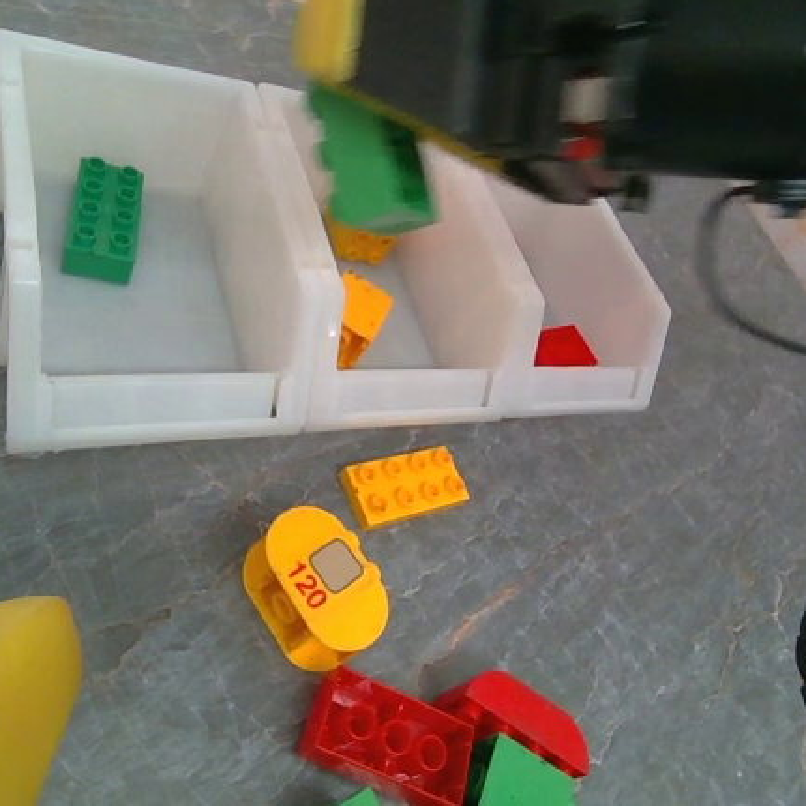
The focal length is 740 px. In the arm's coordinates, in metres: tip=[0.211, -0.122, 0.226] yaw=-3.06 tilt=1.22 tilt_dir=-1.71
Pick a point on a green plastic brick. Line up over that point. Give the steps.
Green plastic brick: at (105, 210)
Spot straight below the gripper: below the picture
Gap right in the picture ≈ -0.073 m
Gap up in the picture ≈ 0.257 m
Picture right, in the arm's axes = (cos(yaw), sin(yaw)) = (cos(-3.06), sin(-3.06)) = (-0.997, -0.082)
Picture up, in the arm's axes = (-sin(yaw), cos(yaw)) = (0.082, -0.997)
Move = gap right × picture right + gap up × picture up = -0.073 × (-0.997, -0.082) + 0.257 × (0.082, -0.997) = (0.094, -0.250) m
Goal = tip + move = (0.211, -0.122) + (0.094, -0.250) = (0.305, -0.372) m
Length of the move = √(0.094² + (-0.250)²) = 0.267 m
Already lined up (within 0.02 m)? 0.267 ≥ 0.02, so no
